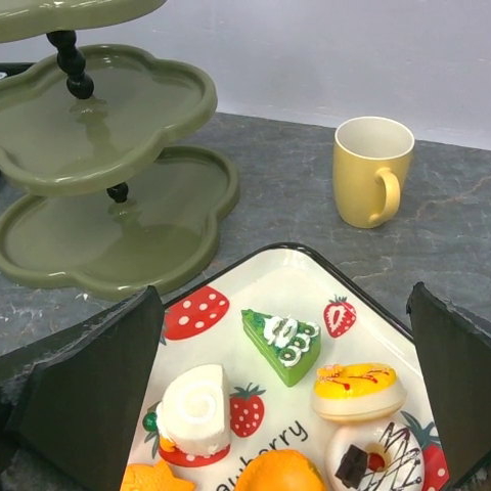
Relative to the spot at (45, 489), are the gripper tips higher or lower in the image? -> The gripper tips are higher in the image.
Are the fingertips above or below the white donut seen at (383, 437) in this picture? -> In the picture, the fingertips are above the white donut seen at (383, 437).
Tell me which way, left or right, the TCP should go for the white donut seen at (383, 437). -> Right!
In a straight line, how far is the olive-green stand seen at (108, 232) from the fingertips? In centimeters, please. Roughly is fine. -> 40 centimeters from the fingertips.
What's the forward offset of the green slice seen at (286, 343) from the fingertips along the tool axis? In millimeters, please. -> The green slice seen at (286, 343) is 82 millimeters ahead.
